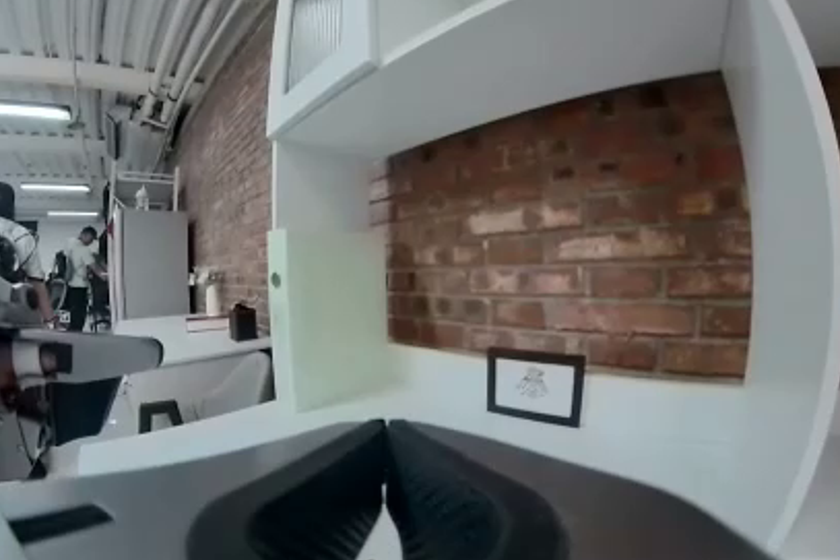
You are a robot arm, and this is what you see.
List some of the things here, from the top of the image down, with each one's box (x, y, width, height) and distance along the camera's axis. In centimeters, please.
- white shelf unit: [109, 163, 73, 48]; 245.3 cm
- gray cabinet: [109, 207, 81, 113]; 192.1 cm
- black box: [229, 304, 29, 37]; 112.9 cm
- white desk: [91, 316, 179, 124]; 89.6 cm

